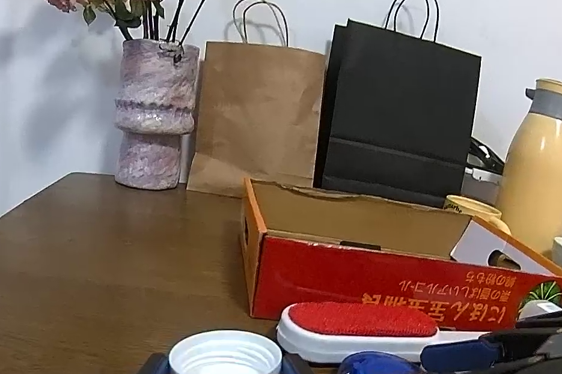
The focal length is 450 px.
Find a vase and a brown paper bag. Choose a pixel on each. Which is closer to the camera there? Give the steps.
Vase: pixel (157, 72), depth ≈ 63.2 cm
Brown paper bag: pixel (261, 93), depth ≈ 70.4 cm
Compare the depths: 63.2 < 70.4
Answer: vase
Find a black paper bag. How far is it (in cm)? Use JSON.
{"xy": [398, 120], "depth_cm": 66.7}
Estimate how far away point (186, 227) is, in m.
0.557
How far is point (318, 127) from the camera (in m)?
0.708
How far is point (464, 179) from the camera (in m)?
0.703
